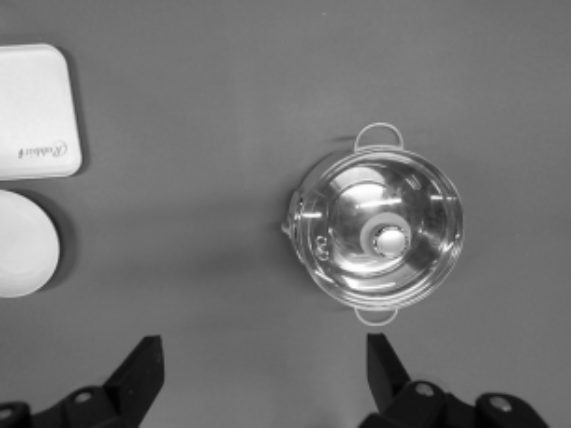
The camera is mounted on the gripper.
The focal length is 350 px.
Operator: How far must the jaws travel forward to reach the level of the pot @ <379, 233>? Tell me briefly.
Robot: Roughly 28.7 cm ahead of the tips.
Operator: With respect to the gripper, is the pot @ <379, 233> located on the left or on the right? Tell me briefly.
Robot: Right, no doubt.
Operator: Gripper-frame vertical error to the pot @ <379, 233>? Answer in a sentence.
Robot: The pot @ <379, 233> is 0.2 cm up.
